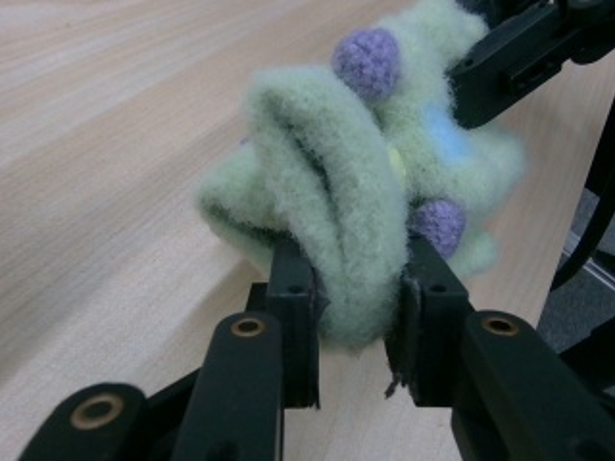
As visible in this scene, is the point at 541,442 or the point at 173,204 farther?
the point at 173,204

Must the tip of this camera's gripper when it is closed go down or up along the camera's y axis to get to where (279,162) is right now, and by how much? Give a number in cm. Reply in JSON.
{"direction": "up", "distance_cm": 2.1}

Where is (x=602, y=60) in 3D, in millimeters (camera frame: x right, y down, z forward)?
(235, -135, 325)

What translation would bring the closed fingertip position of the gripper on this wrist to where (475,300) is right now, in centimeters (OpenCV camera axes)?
(5.9, 2.2, 5.9)

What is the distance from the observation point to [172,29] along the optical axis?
0.197 meters

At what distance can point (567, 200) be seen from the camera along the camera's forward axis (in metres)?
0.225

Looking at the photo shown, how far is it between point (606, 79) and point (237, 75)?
0.946ft

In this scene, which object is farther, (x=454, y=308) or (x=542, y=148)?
(x=542, y=148)

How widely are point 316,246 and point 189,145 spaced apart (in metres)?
0.102

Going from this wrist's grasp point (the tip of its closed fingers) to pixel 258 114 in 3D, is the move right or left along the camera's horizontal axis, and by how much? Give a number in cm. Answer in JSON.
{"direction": "left", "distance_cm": 2.1}

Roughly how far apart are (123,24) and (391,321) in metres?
0.182

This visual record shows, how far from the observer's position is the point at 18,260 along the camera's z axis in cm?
12.8

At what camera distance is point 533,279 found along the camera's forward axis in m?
0.189

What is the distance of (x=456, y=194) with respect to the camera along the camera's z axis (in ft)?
0.327

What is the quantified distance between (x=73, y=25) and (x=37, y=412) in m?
0.155

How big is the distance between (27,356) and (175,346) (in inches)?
1.55

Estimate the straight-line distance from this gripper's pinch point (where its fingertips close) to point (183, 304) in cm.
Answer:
5.9

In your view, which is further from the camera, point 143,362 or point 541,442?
point 143,362

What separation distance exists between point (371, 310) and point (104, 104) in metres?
0.138

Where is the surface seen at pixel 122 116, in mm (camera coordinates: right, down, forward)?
(-73, -45, 165)

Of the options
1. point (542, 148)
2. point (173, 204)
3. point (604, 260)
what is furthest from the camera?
point (604, 260)

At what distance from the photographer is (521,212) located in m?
0.208

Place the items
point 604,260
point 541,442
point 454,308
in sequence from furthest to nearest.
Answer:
point 604,260 > point 454,308 > point 541,442

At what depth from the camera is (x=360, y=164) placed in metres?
0.082

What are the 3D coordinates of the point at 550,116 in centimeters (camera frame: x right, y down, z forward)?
(15.5, -7.3, 26.2)

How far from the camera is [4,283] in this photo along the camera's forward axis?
12.4 cm

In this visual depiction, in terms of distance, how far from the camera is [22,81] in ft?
0.521
